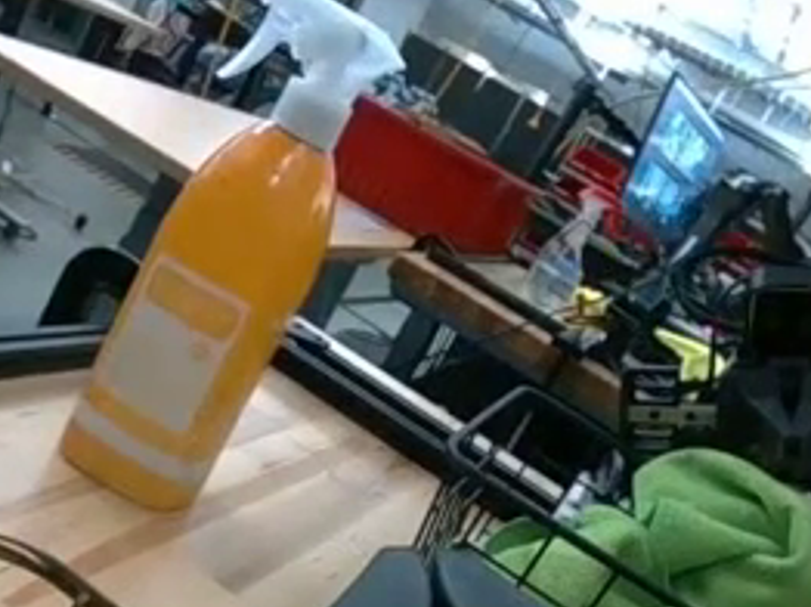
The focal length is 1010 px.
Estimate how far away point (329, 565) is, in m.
0.56
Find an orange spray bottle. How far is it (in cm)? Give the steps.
Location: (230, 264)
Opposite edges: (131, 496), (336, 4)
Span in pixels = sqrt((336 - 131)^2 + (496 - 4)^2) = 533 px
Physical span: about 25.5 cm
Depth = focal length * physical span / span in pixels = 1010 * 25.5 / 533 = 48.3 cm
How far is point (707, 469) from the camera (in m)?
0.52
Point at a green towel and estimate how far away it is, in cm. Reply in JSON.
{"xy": [725, 540], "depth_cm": 47.6}
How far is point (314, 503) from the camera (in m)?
0.62
